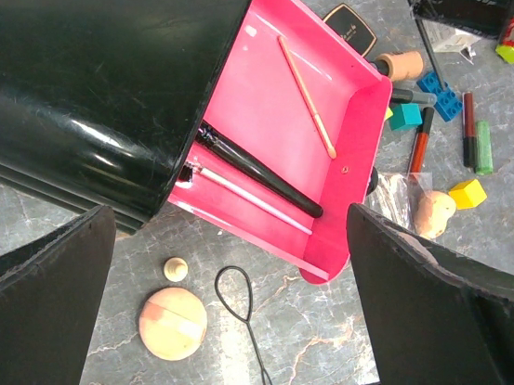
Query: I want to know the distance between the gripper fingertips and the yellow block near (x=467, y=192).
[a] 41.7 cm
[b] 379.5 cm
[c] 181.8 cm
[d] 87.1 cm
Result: [a]
